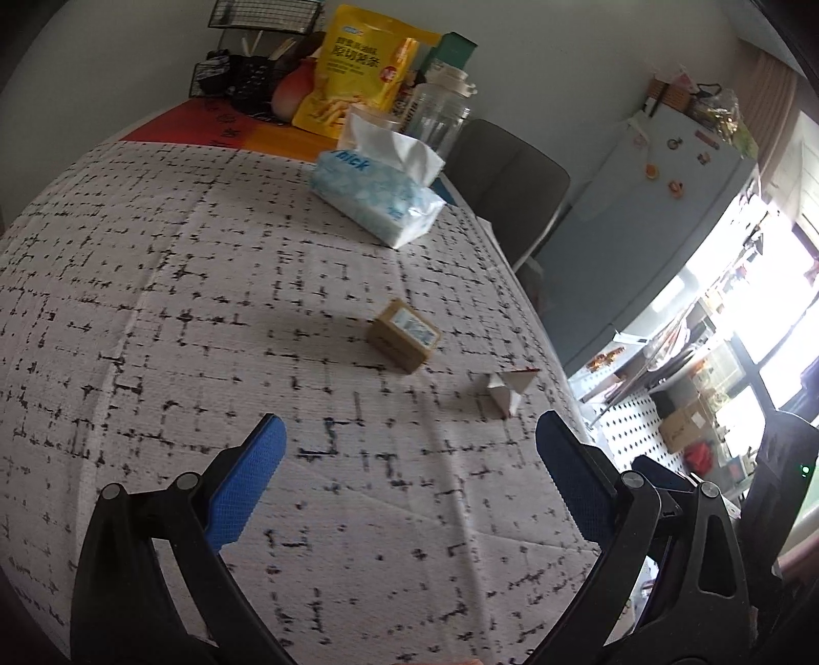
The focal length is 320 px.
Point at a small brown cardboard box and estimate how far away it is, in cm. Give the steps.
Position in the image: (405, 334)
Edges: (378, 315), (430, 358)
Apparent size = sqrt((430 - 378)^2 + (358 - 315)^2) = 67 px
Real size ≈ 4.7 cm
Depth = focal length * real size / apparent size = 320 * 4.7 / 67 = 22.4 cm
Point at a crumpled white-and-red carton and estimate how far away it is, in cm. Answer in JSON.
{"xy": [506, 391], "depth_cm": 24.8}
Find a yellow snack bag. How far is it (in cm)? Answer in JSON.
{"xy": [352, 71], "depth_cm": 44.0}
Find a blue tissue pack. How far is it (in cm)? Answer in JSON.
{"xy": [379, 195], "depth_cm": 31.7}
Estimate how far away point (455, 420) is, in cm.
22.5
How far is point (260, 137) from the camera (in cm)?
41.5
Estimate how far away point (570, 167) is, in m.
0.990
